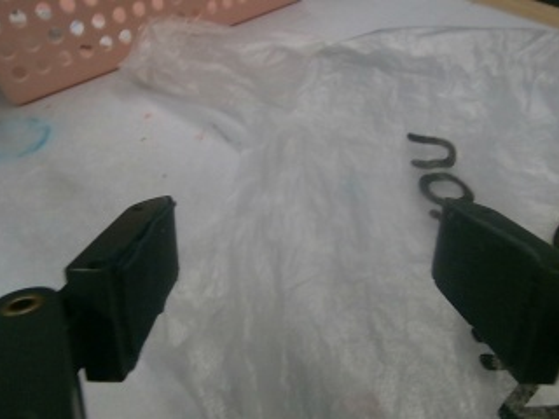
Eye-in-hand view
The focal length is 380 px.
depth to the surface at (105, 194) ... 20 centimetres.
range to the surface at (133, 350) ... 7 centimetres.
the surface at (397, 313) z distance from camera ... 16 centimetres.
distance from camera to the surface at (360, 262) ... 17 centimetres.
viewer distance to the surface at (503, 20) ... 33 centimetres.
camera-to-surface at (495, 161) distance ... 21 centimetres.
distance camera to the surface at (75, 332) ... 7 centimetres.
